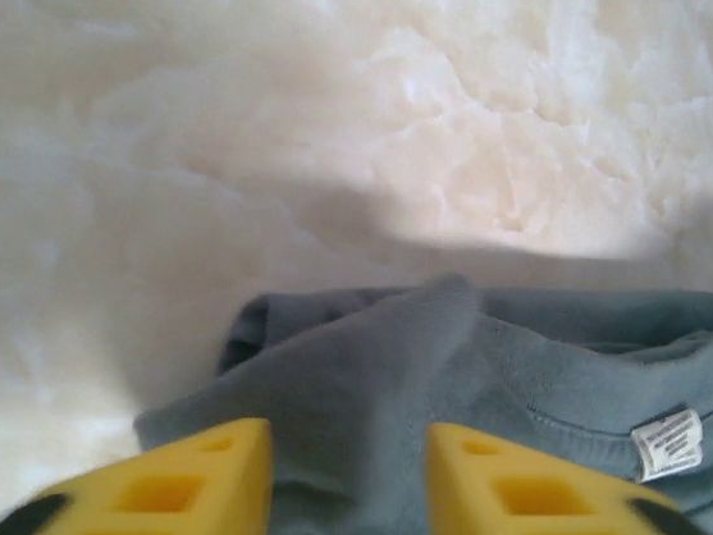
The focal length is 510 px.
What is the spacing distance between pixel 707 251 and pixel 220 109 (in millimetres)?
233

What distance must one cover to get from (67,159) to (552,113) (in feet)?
0.537

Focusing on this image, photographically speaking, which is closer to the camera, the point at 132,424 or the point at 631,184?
the point at 132,424

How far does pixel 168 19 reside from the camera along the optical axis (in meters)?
0.125

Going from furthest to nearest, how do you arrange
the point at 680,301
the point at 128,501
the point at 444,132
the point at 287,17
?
the point at 680,301, the point at 444,132, the point at 287,17, the point at 128,501

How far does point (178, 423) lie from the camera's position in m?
0.117

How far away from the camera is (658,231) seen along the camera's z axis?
0.223 metres

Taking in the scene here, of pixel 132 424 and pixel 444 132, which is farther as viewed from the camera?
pixel 444 132

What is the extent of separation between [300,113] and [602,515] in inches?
4.69

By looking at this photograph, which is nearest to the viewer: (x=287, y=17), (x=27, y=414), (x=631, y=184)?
(x=27, y=414)

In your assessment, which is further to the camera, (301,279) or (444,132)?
(444,132)

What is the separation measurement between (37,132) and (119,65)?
25 mm

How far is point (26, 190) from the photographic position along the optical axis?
0.112m

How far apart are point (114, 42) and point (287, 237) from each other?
0.213ft

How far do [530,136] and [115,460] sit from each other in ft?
0.552

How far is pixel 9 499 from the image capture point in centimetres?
11.2

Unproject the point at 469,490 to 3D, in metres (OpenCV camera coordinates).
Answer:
(0.015, 0.030, 0.068)

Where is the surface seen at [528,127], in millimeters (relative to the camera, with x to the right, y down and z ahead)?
(63, -51, 184)

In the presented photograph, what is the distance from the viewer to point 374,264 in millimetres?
156

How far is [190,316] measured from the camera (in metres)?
0.130

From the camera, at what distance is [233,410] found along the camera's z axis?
112mm

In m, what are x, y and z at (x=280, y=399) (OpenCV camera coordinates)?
(-0.017, 0.030, 0.113)

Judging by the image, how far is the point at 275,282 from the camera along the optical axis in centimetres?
14.1
